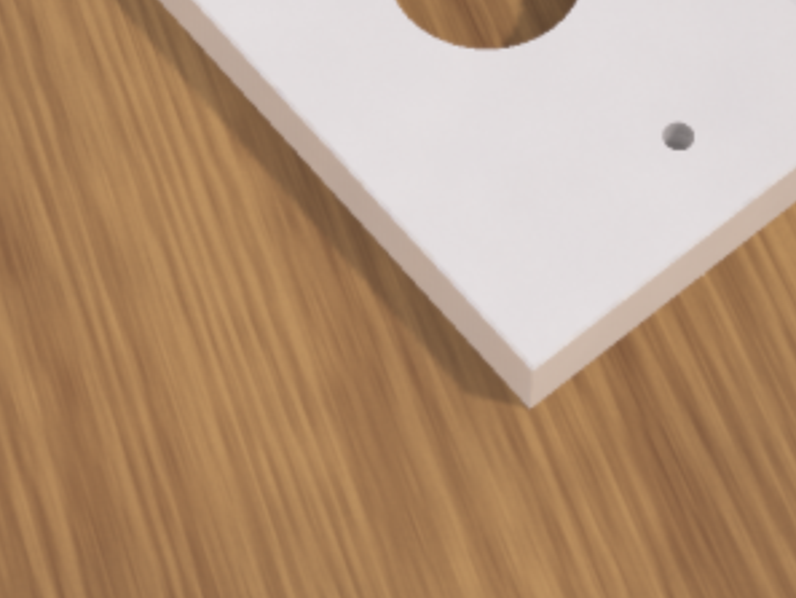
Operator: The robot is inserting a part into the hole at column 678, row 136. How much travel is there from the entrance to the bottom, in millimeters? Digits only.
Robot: 6
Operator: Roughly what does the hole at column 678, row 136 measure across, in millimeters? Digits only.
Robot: 5
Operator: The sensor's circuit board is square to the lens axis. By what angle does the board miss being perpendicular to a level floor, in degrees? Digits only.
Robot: 65
